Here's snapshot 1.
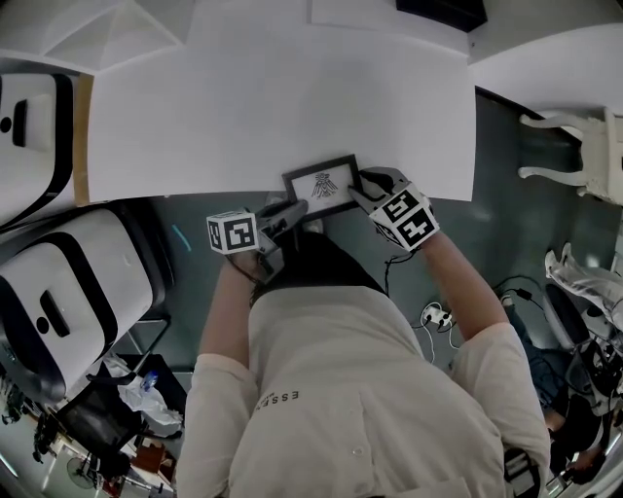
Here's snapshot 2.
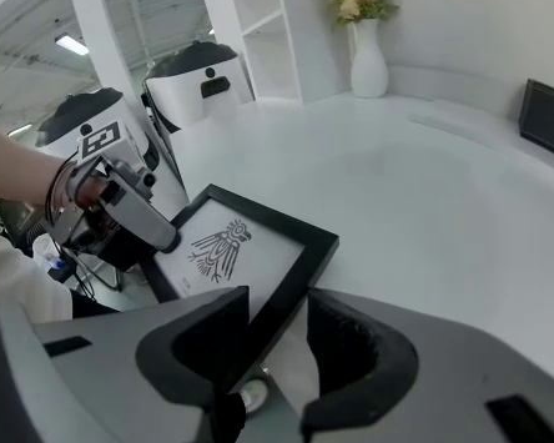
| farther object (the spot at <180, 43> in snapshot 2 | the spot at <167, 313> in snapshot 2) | the spot at <180, 43> in snapshot 2 |
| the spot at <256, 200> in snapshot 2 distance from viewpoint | 21 cm |
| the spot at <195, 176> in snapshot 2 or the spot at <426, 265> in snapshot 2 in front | the spot at <426, 265> in snapshot 2 |
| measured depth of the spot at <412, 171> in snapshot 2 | 18 cm |
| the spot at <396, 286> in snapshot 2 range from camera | 11 cm |
